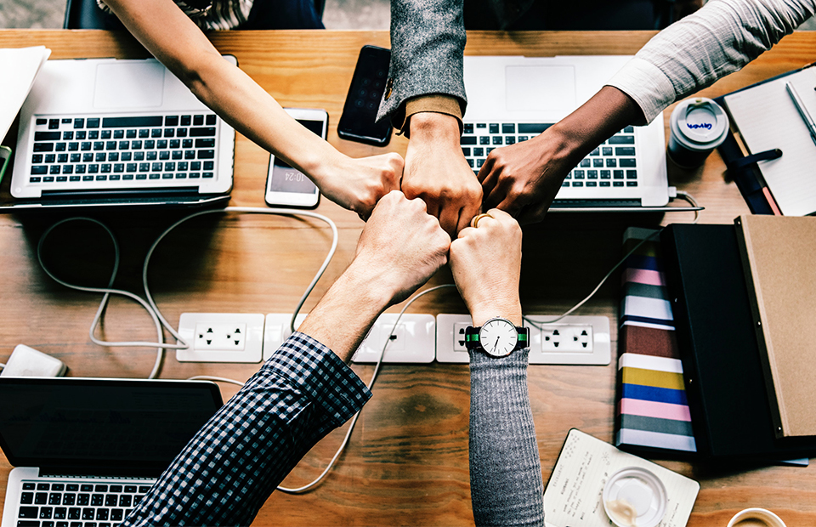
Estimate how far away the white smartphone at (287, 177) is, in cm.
94.7
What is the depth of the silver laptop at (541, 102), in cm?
90.1
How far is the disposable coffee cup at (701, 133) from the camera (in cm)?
86.1
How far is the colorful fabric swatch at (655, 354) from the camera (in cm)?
84.9
